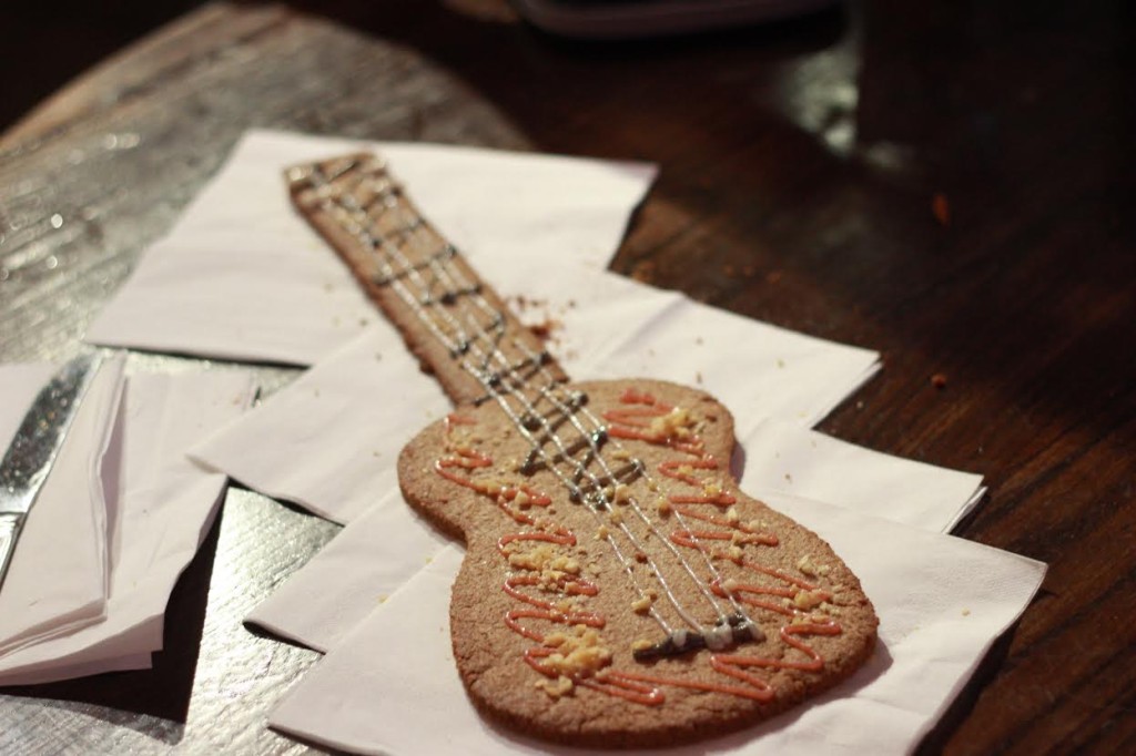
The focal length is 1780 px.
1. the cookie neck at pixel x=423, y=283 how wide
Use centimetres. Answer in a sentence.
The width of the cookie neck at pixel x=423, y=283 is 2.9 cm.
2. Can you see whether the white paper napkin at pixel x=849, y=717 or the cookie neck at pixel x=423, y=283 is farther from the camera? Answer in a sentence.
When the white paper napkin at pixel x=849, y=717 and the cookie neck at pixel x=423, y=283 are compared by camera distance, the farther is the cookie neck.
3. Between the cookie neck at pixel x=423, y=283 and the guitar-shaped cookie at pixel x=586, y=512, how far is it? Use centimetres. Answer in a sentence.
The actual distance between the guitar-shaped cookie at pixel x=586, y=512 and the cookie neck at pixel x=423, y=283 is close to 12.3 cm.
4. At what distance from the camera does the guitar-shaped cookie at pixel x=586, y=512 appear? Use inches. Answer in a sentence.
The guitar-shaped cookie at pixel x=586, y=512 lies at roughly 18.0 in from the camera.
